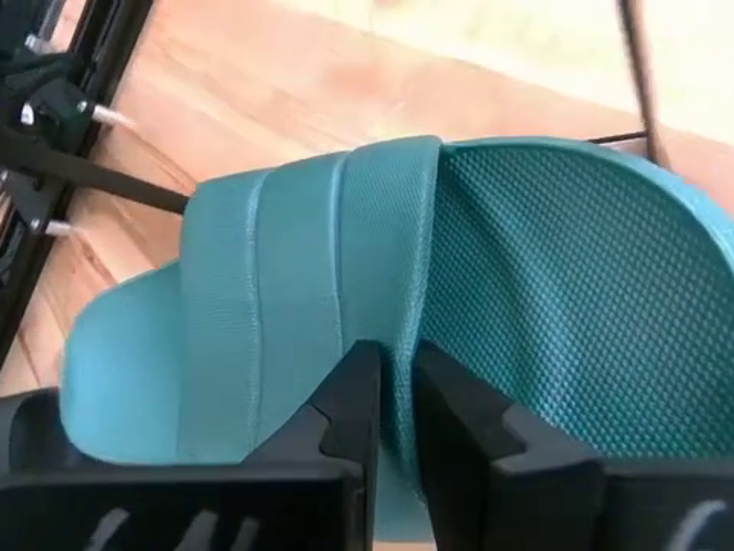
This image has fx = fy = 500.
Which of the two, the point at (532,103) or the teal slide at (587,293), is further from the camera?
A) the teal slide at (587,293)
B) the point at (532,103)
B
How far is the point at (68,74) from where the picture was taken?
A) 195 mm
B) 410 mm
B
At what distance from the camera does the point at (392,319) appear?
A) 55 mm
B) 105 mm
B
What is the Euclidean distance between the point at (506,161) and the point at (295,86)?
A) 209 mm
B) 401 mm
A
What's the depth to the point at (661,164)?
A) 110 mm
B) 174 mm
B
